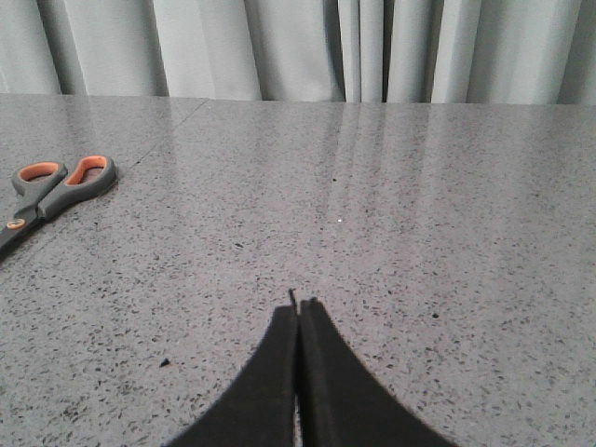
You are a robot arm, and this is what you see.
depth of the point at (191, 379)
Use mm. Somewhere near 198 millimetres.
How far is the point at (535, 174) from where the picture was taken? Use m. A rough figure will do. 0.38 metres, roughly.
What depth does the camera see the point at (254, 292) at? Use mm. 249 millimetres from the camera.
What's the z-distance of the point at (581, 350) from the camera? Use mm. It's about 210 millimetres away.
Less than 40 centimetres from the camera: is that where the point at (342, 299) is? Yes
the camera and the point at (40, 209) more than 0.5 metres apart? No
